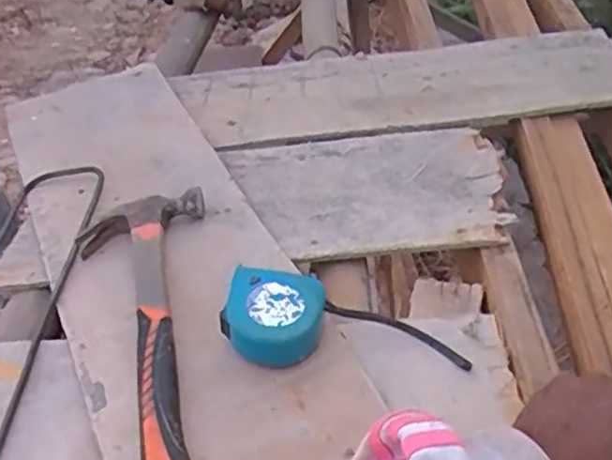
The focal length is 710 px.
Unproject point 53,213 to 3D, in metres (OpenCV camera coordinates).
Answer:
(-0.273, -0.018, 0.762)

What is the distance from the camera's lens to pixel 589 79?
35.55 inches

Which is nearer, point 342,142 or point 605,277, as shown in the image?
point 605,277

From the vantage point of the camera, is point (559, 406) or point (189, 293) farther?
point (189, 293)

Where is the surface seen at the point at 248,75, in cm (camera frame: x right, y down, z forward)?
(-8.2, -22.0, 100.5)

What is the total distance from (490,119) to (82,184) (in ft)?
1.598

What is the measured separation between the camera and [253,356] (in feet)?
1.832

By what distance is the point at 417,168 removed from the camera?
0.788 meters

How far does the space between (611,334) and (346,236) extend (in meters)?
0.251

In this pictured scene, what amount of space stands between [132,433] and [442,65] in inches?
26.49

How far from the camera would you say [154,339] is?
0.567 m

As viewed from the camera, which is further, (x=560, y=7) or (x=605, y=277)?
(x=560, y=7)

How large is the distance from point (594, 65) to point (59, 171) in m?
0.686

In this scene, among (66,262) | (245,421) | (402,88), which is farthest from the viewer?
(402,88)

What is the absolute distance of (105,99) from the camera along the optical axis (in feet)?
3.039

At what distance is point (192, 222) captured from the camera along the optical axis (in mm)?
716

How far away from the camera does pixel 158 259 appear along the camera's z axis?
2.143 ft

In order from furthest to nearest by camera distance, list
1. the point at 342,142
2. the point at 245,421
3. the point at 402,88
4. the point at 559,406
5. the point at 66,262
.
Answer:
the point at 402,88, the point at 342,142, the point at 66,262, the point at 245,421, the point at 559,406

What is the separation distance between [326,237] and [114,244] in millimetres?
208

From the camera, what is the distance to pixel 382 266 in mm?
682

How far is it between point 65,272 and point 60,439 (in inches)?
7.31

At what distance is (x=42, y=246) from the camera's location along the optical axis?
716mm

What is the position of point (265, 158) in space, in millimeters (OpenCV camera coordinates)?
(-48, -85, 837)
